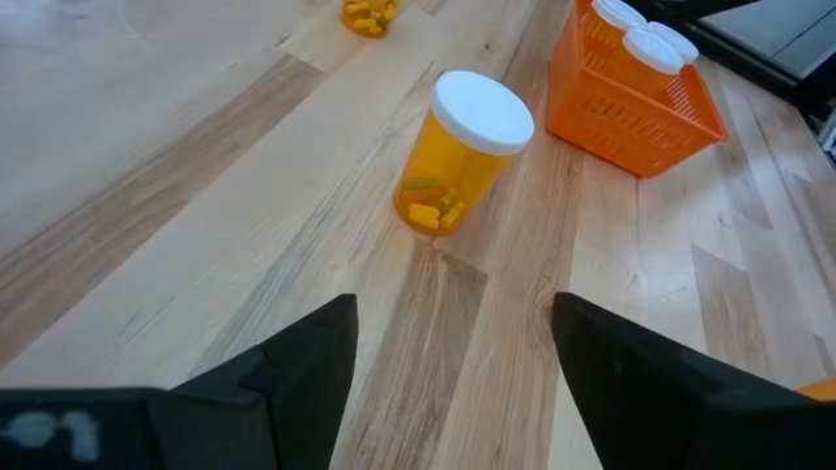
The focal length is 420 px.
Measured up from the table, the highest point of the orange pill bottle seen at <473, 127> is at 6.7cm.
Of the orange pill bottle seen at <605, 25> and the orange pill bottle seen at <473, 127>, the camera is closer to the orange pill bottle seen at <473, 127>.
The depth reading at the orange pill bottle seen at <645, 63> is 28.7cm.
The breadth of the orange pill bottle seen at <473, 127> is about 4.0cm.
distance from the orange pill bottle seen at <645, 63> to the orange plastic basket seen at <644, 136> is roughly 5.1cm
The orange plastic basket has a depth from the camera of 28.4cm.
